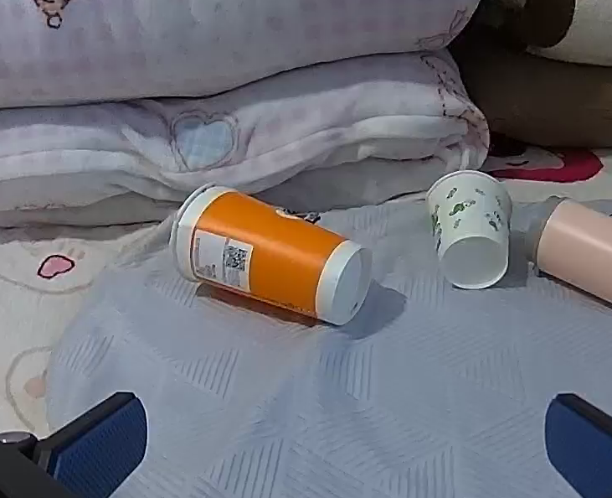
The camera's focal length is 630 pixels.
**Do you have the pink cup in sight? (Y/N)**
Y

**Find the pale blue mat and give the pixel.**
x=374, y=406

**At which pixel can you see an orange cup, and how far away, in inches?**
x=268, y=262, 17.2 inches

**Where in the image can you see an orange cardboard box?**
not in the image

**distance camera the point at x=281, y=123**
roughly 22.8 inches

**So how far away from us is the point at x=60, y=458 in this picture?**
roughly 4.0 inches

